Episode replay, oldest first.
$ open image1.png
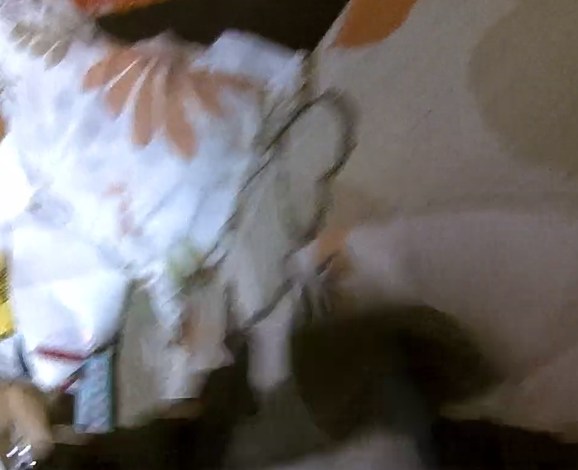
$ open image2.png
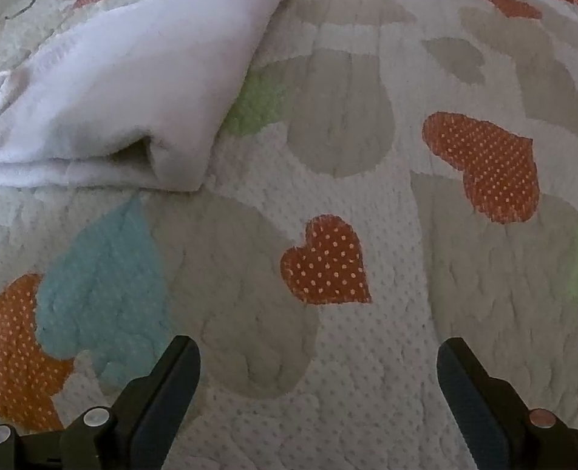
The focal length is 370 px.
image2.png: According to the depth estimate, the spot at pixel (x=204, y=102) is 6.9 inches from the camera.
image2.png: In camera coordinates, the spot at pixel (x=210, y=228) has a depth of 7.2 inches.
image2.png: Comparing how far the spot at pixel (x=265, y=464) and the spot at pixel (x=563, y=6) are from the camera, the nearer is the spot at pixel (x=265, y=464).
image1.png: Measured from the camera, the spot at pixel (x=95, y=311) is 29.1 inches away.
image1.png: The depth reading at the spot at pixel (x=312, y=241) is 9.2 inches.
